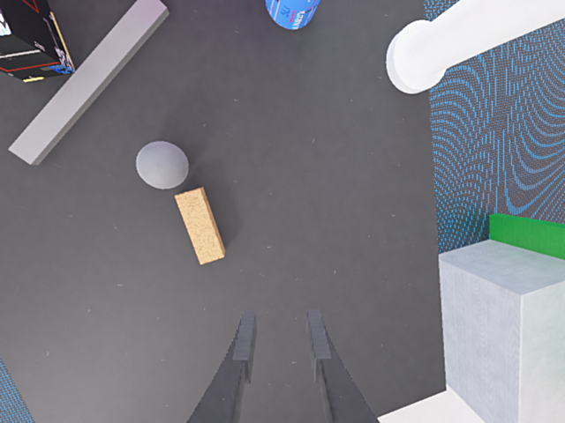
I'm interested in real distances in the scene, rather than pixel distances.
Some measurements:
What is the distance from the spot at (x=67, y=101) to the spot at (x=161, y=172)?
roughly 14 centimeters
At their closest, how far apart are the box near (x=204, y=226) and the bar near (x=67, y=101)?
roughly 14 centimeters
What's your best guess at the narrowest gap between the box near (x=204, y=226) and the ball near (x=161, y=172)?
roughly 1 centimeter
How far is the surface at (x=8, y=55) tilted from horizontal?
roughly 90°
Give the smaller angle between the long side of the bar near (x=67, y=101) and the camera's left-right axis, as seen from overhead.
roughly 48°
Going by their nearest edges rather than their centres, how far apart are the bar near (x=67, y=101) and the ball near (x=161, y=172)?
roughly 8 centimeters
